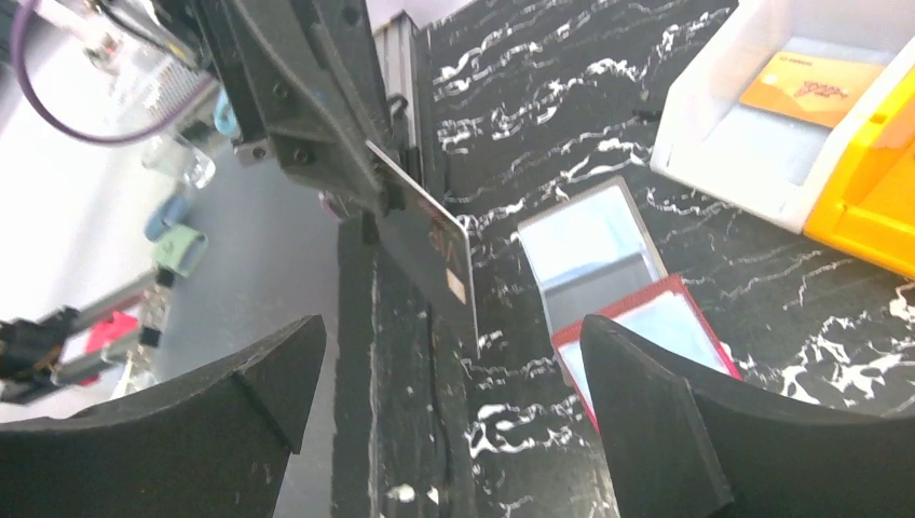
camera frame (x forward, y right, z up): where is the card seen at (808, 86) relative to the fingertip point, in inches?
8.5, 11.0, 6.3
